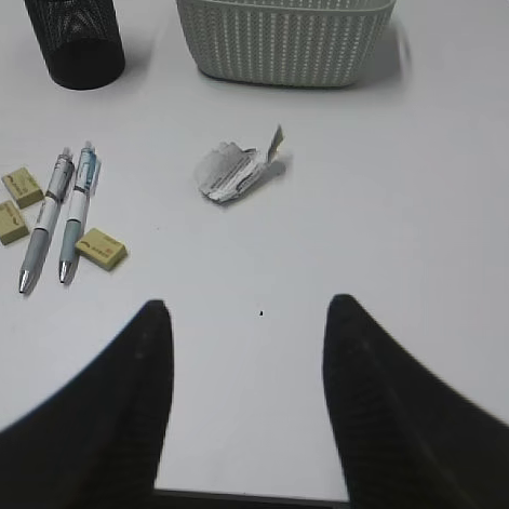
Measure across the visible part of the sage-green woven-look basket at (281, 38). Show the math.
Real size ≈ 17.4 cm
Opposite edges: (186, 38), (378, 38)
Size in pixels = 378 − 186 = 192 px
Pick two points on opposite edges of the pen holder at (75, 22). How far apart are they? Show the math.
Real size ≈ 7.2 cm
Opposite edges: (39, 43), (117, 27)
Size in pixels = √((117 − 39)² + (43 − 27)²) = 80 px
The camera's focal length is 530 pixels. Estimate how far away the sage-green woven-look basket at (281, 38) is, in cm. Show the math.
Depth = focal length × real size / size in pixels = 530 × 17.4 / 192 = 48.0 cm
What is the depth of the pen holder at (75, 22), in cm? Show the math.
Depth = focal length × real size / size in pixels = 530 × 7.2 / 80 = 47.7 cm
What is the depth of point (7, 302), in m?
0.371
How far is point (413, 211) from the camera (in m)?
0.427
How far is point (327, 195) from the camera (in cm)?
43.6
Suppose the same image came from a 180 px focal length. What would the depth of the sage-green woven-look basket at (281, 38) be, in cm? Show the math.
Depth = focal length × real size / size in pixels = 180 × 17.4 / 192 = 16.3 cm
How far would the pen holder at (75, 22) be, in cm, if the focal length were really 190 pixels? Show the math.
Depth = focal length × real size / size in pixels = 190 × 7.2 / 80 = 17.1 cm
